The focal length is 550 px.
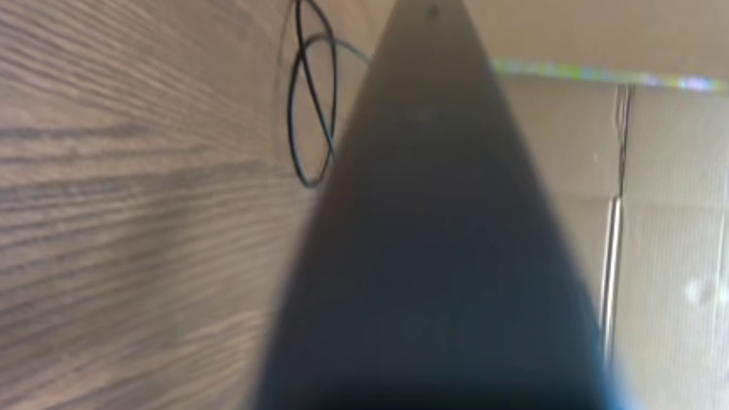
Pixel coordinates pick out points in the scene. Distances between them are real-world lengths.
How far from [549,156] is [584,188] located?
9.0 cm

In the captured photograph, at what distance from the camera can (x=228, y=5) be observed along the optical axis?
0.367 meters

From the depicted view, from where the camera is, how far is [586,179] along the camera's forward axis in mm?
996

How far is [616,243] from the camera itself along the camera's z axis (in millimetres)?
984

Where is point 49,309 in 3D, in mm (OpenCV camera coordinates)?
(-127, 43, 240)

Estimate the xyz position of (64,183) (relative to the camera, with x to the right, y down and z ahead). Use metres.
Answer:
(-0.122, -0.009, 0.241)

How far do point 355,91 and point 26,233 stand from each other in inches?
21.36

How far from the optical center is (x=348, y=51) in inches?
26.80

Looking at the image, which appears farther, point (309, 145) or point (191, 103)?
point (309, 145)

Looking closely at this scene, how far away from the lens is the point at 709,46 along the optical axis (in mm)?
761

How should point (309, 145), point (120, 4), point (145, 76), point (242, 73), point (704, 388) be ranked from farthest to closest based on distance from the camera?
1. point (704, 388)
2. point (309, 145)
3. point (242, 73)
4. point (145, 76)
5. point (120, 4)

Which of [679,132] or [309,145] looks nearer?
[309,145]

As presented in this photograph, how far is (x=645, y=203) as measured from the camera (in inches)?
38.21

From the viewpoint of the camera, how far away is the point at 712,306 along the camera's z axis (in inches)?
37.03

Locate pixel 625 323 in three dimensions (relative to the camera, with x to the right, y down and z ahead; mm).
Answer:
(489, 223, 980)

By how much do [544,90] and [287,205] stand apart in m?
0.678

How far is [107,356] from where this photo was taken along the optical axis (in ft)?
0.916

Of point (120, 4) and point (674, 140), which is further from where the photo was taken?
point (674, 140)

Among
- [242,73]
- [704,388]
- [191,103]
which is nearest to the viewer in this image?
[191,103]

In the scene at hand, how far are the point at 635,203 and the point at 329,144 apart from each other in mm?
646

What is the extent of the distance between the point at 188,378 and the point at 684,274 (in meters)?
0.919

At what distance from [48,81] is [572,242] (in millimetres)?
940

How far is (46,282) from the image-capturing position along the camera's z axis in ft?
0.774
